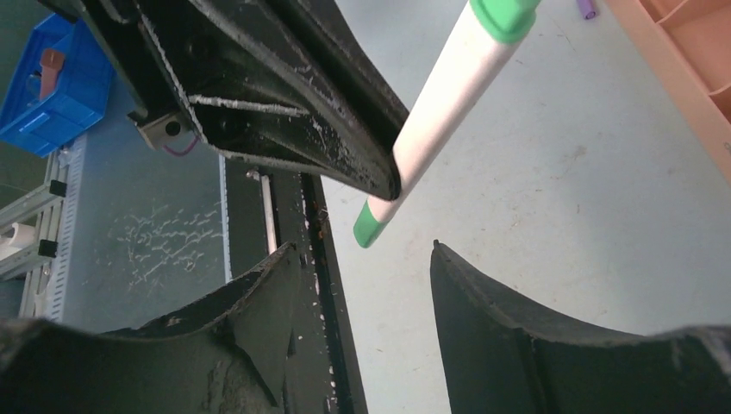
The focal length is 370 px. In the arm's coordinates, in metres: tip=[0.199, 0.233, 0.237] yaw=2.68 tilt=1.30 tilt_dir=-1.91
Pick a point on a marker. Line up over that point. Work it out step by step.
Marker: pixel (493, 25)
Spot straight below the gripper: (367, 250)
Gap right in the picture ≈ 0.060 m
Gap up in the picture ≈ 0.016 m
Picture right, in the arm's axes = (cos(yaw), sin(yaw)) = (cos(2.68), sin(2.68)) = (-0.895, 0.445)
Picture up, in the arm's axes = (-sin(yaw), cos(yaw)) = (-0.445, -0.895)
Move = gap right * picture right + gap up * picture up = 0.060 * (-0.895, 0.445) + 0.016 * (-0.445, -0.895) = (-0.061, 0.012) m
Goal = tip + move = (0.199, 0.233) + (-0.061, 0.012) = (0.138, 0.245) m
Length of the move = sqrt((-0.061)^2 + 0.012^2) = 0.062 m
Already lined up (within 0.02 m)? 0.062 >= 0.02, so no
